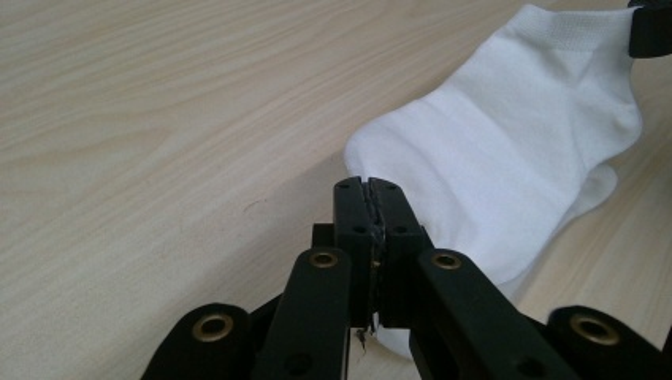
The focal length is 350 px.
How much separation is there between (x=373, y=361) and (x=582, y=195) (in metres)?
0.16

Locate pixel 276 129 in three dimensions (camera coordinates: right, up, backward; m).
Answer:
(-0.032, 0.033, -0.187)

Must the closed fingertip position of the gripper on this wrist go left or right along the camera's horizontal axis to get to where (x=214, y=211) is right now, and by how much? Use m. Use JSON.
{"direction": "left", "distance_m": 0.065}

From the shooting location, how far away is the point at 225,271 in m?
0.14

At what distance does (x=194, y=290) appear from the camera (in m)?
0.14

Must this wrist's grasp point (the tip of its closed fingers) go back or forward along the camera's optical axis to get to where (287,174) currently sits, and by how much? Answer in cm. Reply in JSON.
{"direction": "forward", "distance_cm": 6.1}

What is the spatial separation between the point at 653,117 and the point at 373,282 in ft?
1.02

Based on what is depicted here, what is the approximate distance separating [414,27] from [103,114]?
0.22m

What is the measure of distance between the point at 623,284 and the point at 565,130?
0.09m

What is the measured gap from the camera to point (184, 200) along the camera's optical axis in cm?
15.7

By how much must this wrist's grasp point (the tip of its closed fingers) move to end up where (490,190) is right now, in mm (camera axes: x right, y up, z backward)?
(55, 7, -29)

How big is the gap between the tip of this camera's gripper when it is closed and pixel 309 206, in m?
0.06

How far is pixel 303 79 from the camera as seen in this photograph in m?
0.21

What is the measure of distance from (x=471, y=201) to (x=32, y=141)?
0.20 metres

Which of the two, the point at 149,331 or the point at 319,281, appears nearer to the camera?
the point at 319,281

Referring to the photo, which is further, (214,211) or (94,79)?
(94,79)

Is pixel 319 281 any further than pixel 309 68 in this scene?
No

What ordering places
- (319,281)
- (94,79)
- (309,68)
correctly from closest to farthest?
(319,281)
(94,79)
(309,68)

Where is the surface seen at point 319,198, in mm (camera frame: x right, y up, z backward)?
(-8, -4, -171)

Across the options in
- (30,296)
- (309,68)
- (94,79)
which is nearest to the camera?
(30,296)

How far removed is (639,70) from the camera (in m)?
0.30

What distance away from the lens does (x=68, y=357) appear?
0.394 feet

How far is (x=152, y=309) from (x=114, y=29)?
0.548 feet

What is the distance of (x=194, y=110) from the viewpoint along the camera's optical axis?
18.3 centimetres

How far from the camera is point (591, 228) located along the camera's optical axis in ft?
0.64

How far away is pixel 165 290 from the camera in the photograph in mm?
137

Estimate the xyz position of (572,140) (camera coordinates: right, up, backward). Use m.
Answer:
(0.113, 0.024, -0.162)
